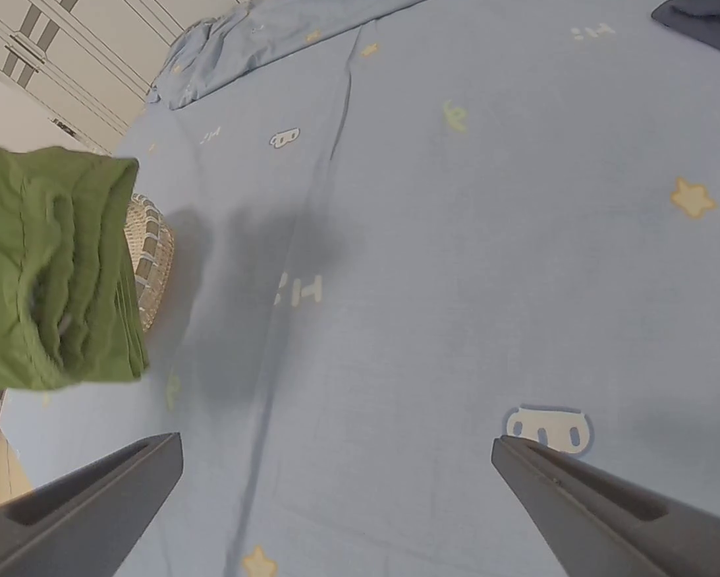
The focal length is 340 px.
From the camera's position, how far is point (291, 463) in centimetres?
24.6

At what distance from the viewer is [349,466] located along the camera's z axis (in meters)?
0.23

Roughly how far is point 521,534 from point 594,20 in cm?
50.9

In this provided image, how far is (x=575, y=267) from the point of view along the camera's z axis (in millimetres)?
217

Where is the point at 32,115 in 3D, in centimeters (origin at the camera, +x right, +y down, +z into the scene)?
(-209.0, -110.6, 143.4)

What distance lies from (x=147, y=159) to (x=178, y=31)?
2.672 feet

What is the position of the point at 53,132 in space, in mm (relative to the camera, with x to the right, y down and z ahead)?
(-2005, -1025, 1579)

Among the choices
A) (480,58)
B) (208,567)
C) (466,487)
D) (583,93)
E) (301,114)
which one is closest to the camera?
(466,487)

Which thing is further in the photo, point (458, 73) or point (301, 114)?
point (301, 114)

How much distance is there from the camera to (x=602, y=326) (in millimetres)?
195

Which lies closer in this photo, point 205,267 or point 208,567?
point 208,567

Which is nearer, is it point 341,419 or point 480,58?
point 341,419

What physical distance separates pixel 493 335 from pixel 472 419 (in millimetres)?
57

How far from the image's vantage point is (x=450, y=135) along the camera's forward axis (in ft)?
1.03

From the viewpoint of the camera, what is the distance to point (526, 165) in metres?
0.26

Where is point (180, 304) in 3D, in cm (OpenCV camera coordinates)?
(-22.2, 2.2, 38.6)

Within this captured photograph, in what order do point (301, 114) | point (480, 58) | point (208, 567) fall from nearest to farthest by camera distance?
point (208, 567) < point (480, 58) < point (301, 114)

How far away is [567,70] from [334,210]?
0.29 meters

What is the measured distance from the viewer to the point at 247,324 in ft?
1.06

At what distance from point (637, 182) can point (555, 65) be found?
169mm

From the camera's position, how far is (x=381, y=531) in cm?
19.9

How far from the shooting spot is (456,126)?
0.32 metres

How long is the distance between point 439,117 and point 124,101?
6.124ft
